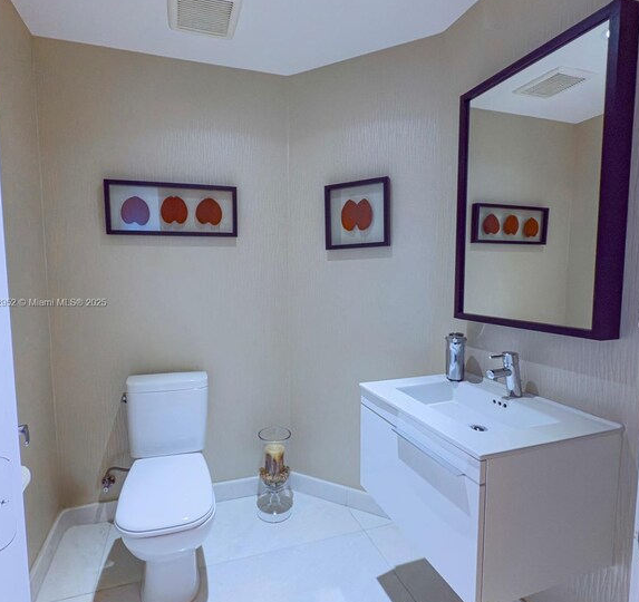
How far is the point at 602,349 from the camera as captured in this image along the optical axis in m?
1.21

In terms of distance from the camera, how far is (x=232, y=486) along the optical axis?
2.34 metres

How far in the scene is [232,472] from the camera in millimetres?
2347

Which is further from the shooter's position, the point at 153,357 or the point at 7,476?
the point at 153,357

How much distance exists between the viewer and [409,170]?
1.92m

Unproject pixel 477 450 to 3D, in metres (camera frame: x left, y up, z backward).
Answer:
(-0.41, -0.39, -1.05)

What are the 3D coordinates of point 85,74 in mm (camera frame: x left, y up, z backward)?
(1117, 1083, -1970)

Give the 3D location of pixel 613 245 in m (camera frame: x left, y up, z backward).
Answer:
(-0.84, 0.16, -1.15)

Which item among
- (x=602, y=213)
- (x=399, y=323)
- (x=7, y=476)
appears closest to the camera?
(x=7, y=476)

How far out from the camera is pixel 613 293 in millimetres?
1152

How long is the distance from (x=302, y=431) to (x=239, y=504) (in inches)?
20.9

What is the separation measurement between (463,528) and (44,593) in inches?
67.7

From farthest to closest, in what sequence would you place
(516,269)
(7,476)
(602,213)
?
(516,269)
(602,213)
(7,476)

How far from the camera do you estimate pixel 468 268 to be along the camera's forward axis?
1.67m

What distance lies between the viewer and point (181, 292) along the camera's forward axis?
85.7 inches

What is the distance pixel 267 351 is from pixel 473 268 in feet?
4.08

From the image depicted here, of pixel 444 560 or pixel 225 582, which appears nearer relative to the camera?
pixel 444 560

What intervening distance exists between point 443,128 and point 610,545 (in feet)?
5.39

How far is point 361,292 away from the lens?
2.09 m

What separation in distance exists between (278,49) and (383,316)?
1.39 metres

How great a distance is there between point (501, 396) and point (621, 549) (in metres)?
0.53

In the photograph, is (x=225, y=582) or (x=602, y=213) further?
(x=225, y=582)

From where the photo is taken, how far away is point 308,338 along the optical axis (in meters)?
2.31
